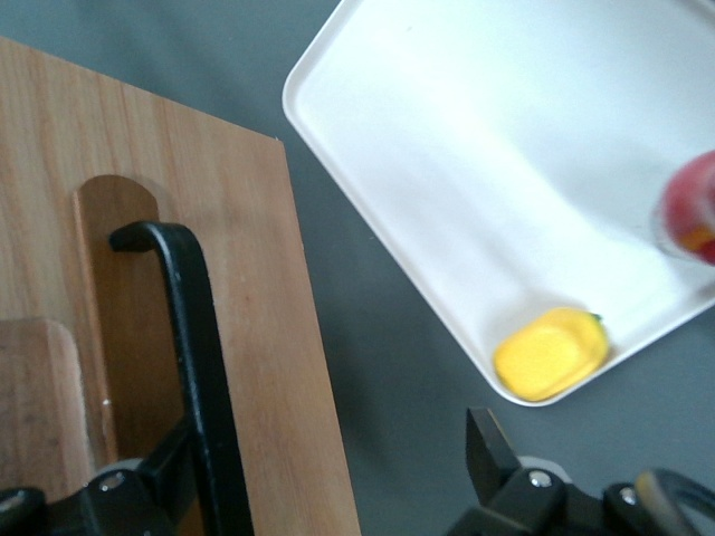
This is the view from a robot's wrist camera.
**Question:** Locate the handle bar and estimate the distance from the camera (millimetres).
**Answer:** (201, 357), 122 millimeters

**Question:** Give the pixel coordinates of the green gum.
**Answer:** I can't see the green gum here.

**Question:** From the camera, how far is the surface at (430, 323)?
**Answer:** 377 millimeters

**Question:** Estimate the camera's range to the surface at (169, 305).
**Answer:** 124 millimeters

